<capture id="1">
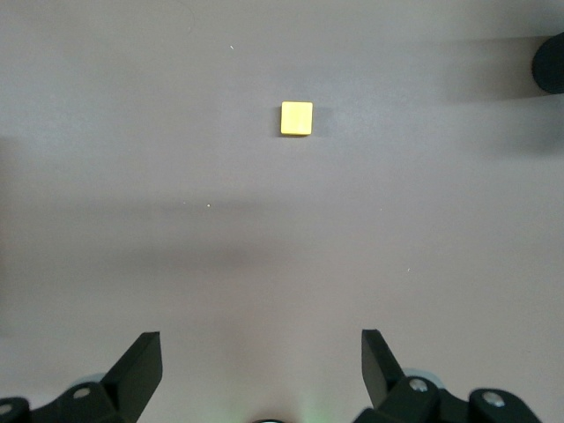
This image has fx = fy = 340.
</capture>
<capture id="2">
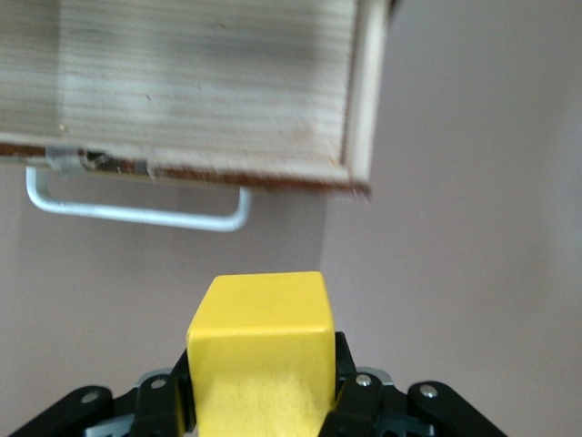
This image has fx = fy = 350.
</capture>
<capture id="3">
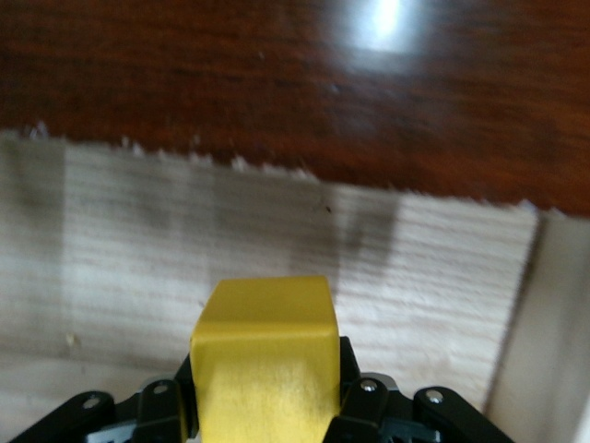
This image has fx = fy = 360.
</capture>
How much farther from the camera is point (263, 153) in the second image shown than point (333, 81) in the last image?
0.174 m
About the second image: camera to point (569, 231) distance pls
0.398 m
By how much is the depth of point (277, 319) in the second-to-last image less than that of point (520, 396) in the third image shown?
0.043 m
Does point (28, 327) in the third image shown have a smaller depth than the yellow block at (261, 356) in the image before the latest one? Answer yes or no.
no
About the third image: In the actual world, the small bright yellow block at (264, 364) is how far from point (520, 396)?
0.130 m
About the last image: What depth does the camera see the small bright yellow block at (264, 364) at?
0.115 m
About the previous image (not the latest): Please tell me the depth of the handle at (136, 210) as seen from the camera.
0.397 m
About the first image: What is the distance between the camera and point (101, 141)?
0.602 m
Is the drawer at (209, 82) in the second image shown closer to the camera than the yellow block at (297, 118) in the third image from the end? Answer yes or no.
yes
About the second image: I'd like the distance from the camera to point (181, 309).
0.403 m
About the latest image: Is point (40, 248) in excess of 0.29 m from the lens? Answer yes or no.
no
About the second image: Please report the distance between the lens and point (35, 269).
0.402 m
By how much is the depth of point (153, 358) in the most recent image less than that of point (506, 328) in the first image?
0.463 m
